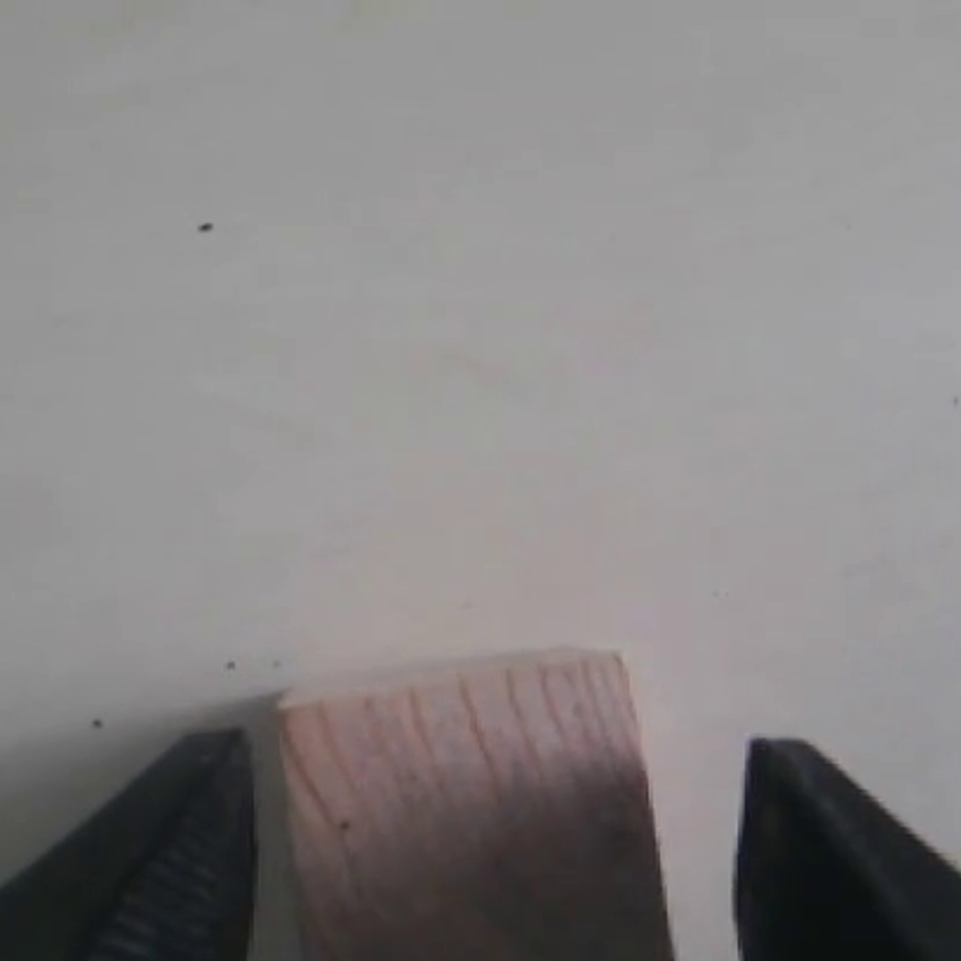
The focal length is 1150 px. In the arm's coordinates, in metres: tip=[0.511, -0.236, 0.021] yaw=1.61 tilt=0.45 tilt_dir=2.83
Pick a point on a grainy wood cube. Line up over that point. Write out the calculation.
Grainy wood cube: pixel (473, 821)
Where the gripper would land: (515, 820)
Offset right in the image ≈ -0.006 m
Offset up in the image ≈ 0.002 m
Image right, in the arm's axes = (cos(yaw), sin(yaw)) = (cos(1.61), sin(1.61)) = (-0.039, 0.999)
Image up, in the arm's axes = (-sin(yaw), cos(yaw)) = (-0.999, -0.039)
Move = offset right × image right + offset up × image up = -0.006 × (-0.039, 0.999) + 0.002 × (-0.999, -0.039) = (-0.002, -0.006) m
New position = tip + move = (0.511, -0.236) + (-0.002, -0.006) = (0.509, -0.242) m
Distance to move = √((-0.002)² + (-0.006)²) = 0.006 m
Lined up to begin with (within 0.02 m)? 0.006 < 0.02, so yes
